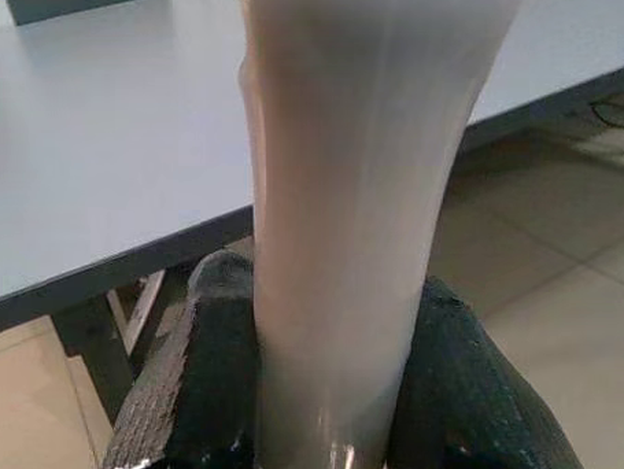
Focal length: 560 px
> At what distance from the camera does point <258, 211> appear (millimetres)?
63
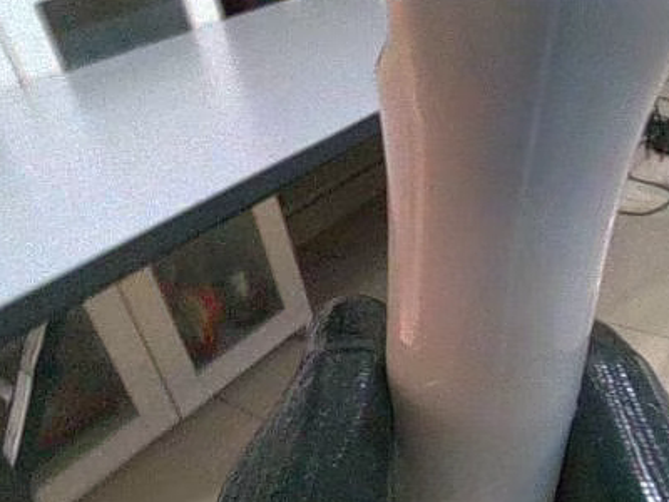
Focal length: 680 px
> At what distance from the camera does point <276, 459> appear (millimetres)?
61
